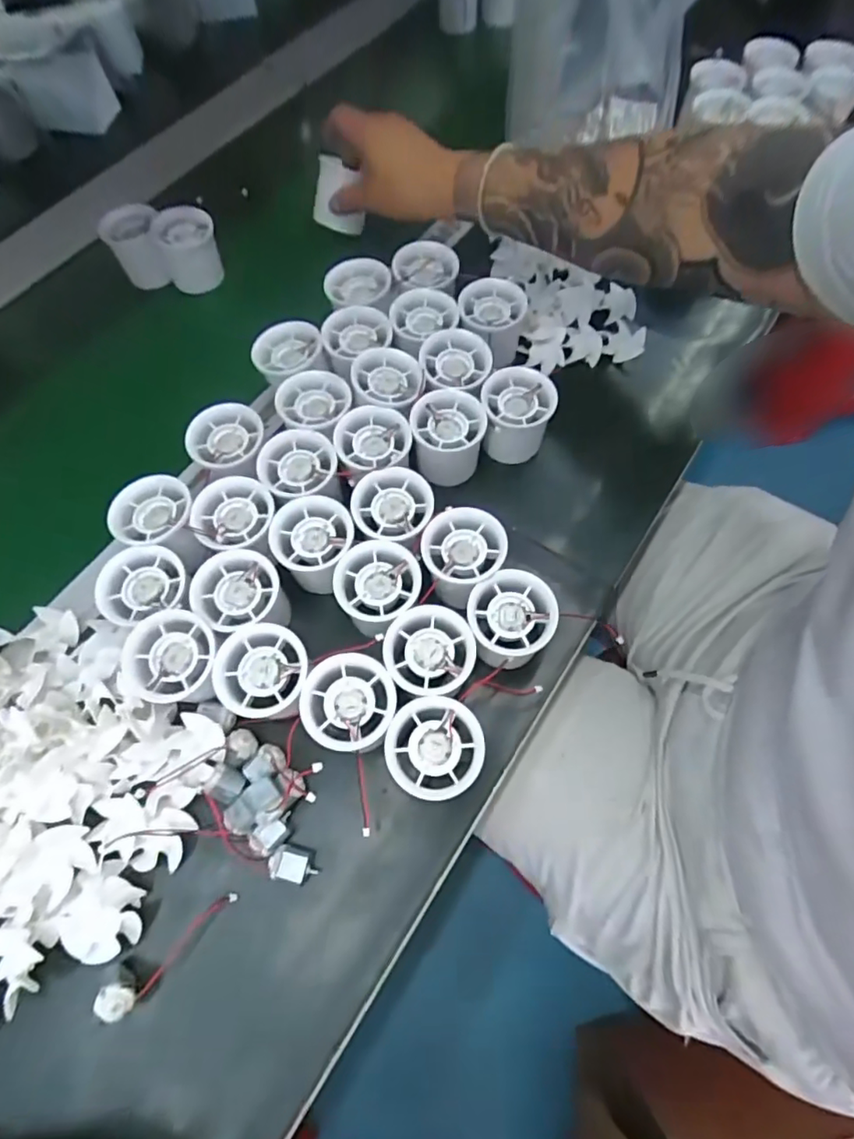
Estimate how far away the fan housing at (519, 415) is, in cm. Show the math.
Opposite edges: (519, 366), (519, 464)
Physical size ≈ 7.9 cm
Apparent size = 464 − 366 = 98 px
Focal length ≈ 560 px
Depth = focal length × physical size / apparent size = 560 × 7.9 / 98 = 45.1 cm
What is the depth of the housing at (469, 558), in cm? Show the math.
Opposite edges: (462, 507), (462, 610)
Physical size ≈ 7.2 cm
Apparent size = 610 − 507 = 103 px
Depth = focal length × physical size / apparent size = 560 × 7.2 / 103 = 39.1 cm
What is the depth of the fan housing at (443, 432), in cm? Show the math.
Opposite edges: (447, 388), (447, 487)
Physical size ≈ 7.8 cm
Apparent size = 487 − 388 = 99 px
Depth = focal length × physical size / apparent size = 560 × 7.8 / 99 = 44.1 cm
